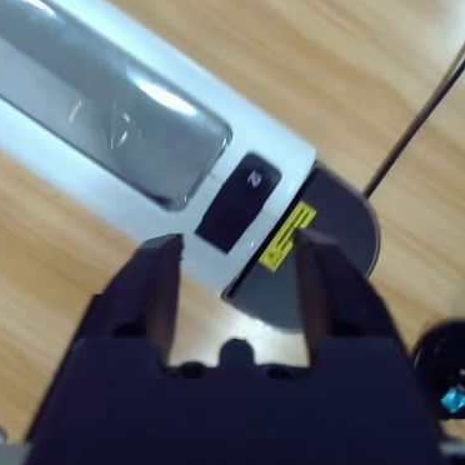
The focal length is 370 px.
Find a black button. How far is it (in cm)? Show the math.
Pixel: (241, 198)
Opposite edges: (211, 243), (266, 161)
Span in pixels = √((266 − 211)² + (243 − 161)²) = 99 px
True span ≈ 4.6 cm
Distance from the camera = focal length × true span ÷ span in pixels = 370 × 4.6 ÷ 99 = 17.2 cm
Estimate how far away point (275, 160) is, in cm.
17.5
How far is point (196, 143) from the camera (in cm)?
17.0
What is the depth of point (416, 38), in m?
0.389
